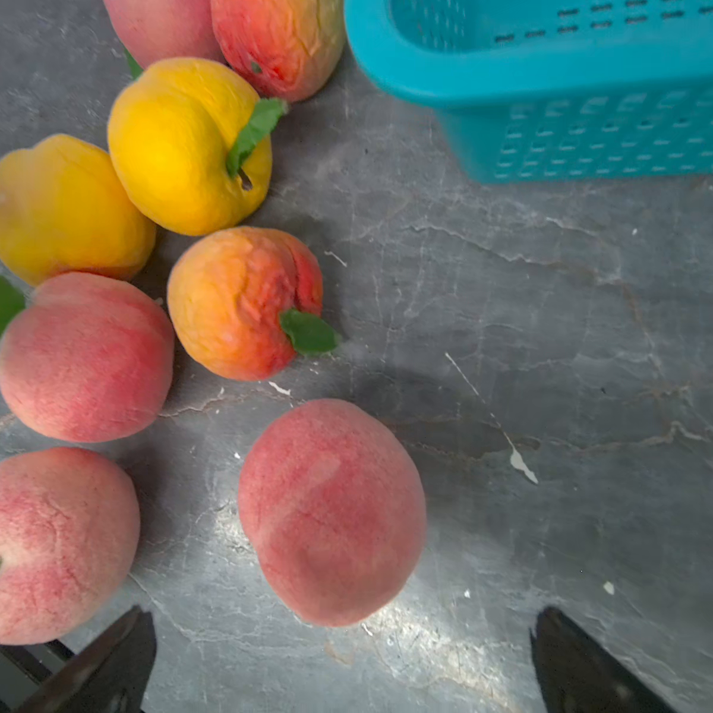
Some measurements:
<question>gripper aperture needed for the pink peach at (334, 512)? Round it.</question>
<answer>approx. 6 cm</answer>
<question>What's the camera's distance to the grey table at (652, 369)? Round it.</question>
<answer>approx. 17 cm</answer>
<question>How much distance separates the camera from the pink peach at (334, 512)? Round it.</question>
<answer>approx. 13 cm</answer>
